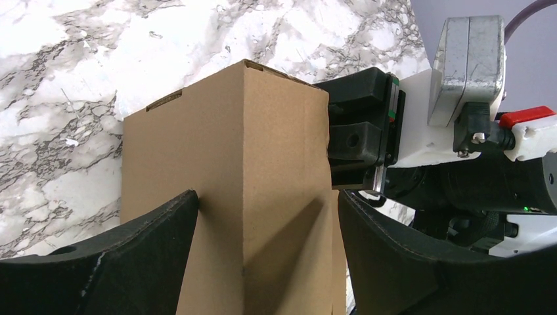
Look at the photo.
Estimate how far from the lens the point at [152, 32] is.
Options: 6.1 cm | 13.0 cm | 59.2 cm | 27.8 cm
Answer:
27.8 cm
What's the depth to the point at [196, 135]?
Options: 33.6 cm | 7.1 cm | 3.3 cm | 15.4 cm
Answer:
15.4 cm
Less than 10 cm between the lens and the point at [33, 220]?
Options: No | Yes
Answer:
No
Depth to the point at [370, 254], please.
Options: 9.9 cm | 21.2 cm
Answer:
9.9 cm
